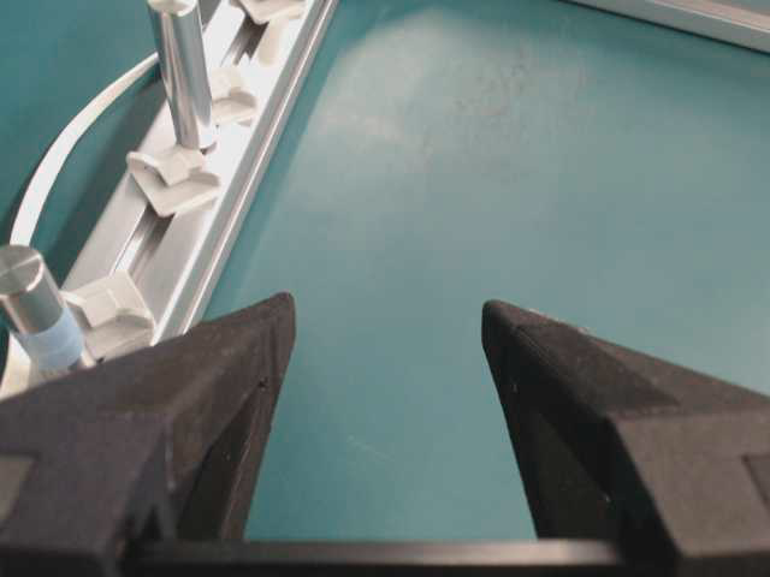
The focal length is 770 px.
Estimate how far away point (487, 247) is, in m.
0.256
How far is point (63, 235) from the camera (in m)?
0.241
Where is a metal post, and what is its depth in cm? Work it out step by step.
Pixel: (177, 27)
Endpoints: (162, 77), (206, 70)
Apparent size = sqrt((206 - 162)**2 + (77 - 70)**2) = 45 px
Real size ~ 1.1 cm
Distance = focal length * real size / apparent size = 770 * 1.1 / 45 = 18.8 cm
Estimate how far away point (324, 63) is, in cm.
29.0
